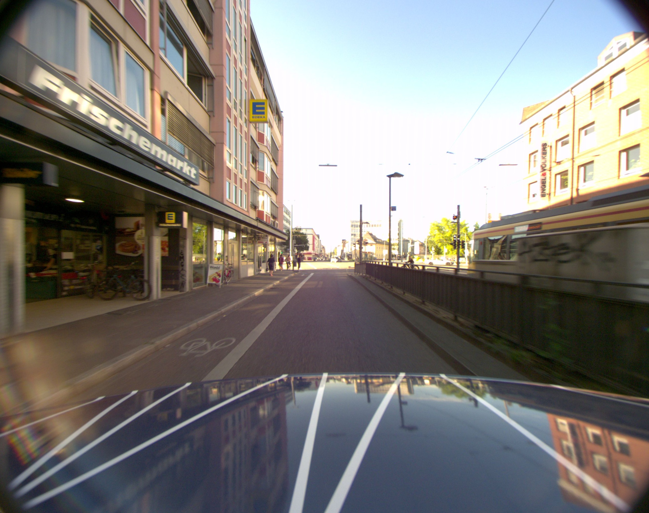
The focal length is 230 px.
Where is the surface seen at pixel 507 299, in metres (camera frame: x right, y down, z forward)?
(2.29, 0.51, 2.87)

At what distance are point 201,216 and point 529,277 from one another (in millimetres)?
10543

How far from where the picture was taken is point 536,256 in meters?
2.58

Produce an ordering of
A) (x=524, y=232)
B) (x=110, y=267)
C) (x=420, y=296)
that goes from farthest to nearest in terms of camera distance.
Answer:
(x=524, y=232) → (x=110, y=267) → (x=420, y=296)

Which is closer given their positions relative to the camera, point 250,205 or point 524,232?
point 524,232

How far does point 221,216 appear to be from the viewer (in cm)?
956

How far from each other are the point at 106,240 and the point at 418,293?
11.1 metres

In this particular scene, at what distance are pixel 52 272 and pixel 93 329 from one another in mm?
4991

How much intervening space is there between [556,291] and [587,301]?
0.30m

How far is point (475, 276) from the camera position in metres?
3.66

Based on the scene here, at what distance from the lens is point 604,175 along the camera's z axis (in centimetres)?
1828

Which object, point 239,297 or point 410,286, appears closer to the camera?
point 410,286

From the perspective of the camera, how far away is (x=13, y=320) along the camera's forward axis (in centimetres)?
394

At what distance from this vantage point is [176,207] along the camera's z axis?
6.83 m

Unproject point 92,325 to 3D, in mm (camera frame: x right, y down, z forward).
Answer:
(-5232, 1479, 5114)

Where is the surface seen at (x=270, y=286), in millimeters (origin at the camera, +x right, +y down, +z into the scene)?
(-2874, 1448, 11896)

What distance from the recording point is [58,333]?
4568 mm

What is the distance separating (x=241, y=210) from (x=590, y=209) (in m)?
14.2

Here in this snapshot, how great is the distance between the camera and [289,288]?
466 inches

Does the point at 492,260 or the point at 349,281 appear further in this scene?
the point at 349,281

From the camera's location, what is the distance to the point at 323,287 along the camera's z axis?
11.8 meters

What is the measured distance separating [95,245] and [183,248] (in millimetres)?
3100

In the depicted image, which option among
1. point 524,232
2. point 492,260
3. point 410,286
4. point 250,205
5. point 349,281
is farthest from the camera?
point 250,205
